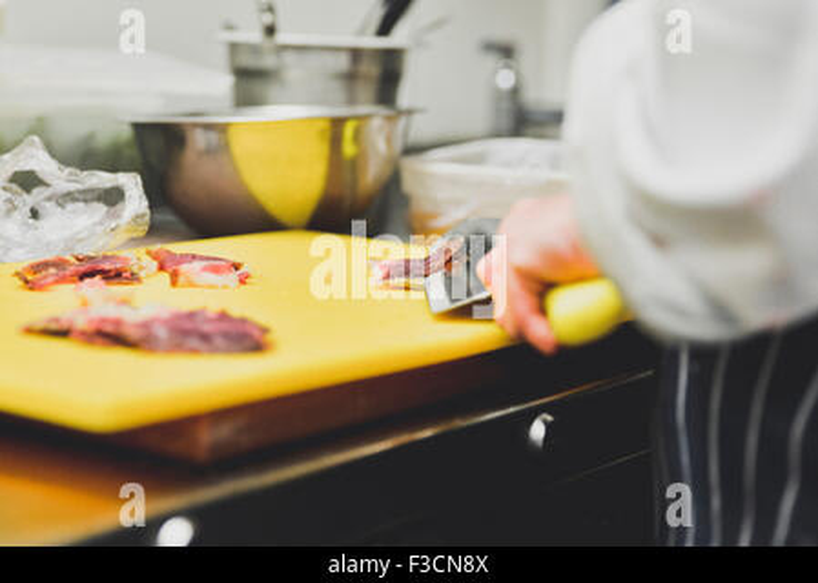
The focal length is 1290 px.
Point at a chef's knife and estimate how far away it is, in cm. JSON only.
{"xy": [558, 303], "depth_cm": 101.1}
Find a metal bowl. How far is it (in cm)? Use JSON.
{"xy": [270, 164], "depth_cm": 136.3}
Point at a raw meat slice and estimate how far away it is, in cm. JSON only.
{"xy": [155, 328], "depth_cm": 99.9}
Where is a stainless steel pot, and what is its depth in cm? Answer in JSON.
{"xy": [316, 70], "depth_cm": 154.3}
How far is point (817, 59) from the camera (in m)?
0.847
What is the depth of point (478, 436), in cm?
104.0
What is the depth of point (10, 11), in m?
1.519
